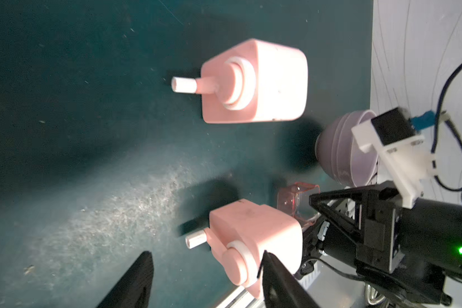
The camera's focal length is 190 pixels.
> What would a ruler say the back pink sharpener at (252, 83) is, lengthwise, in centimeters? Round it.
11
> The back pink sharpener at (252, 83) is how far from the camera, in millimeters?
124
